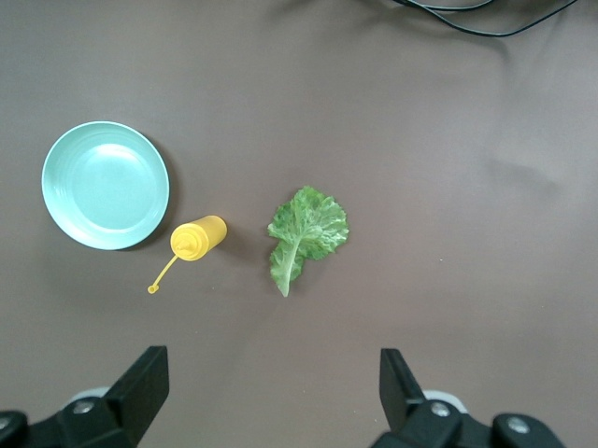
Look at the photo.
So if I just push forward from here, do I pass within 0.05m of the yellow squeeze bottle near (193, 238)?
No.
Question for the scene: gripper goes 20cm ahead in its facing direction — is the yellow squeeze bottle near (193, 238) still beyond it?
Yes.
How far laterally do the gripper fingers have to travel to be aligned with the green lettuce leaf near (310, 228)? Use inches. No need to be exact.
Right by 1in.
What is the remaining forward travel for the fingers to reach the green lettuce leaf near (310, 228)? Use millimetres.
411mm.
